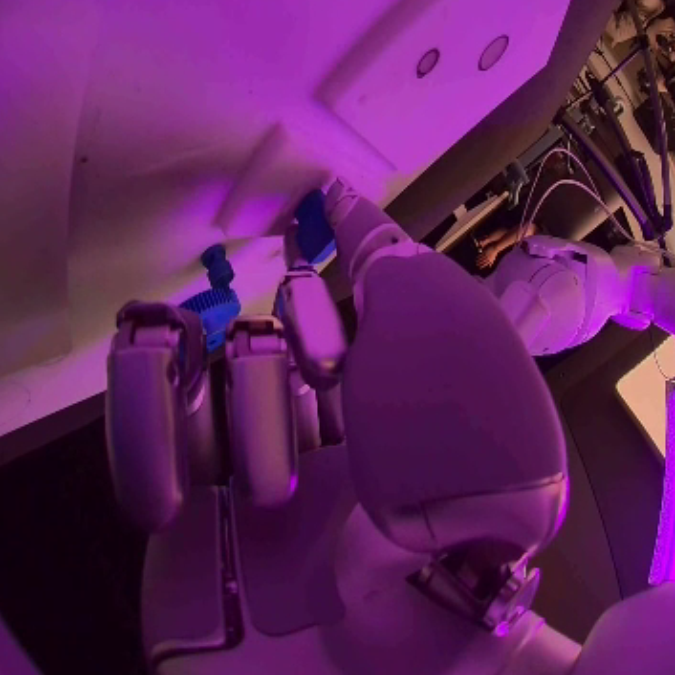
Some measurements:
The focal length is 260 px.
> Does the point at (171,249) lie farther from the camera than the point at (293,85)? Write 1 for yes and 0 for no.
1
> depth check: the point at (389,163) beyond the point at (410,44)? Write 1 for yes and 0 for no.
1
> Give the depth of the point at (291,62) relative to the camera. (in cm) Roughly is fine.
Approximately 6 cm.
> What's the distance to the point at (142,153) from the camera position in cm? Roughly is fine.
Approximately 6 cm.
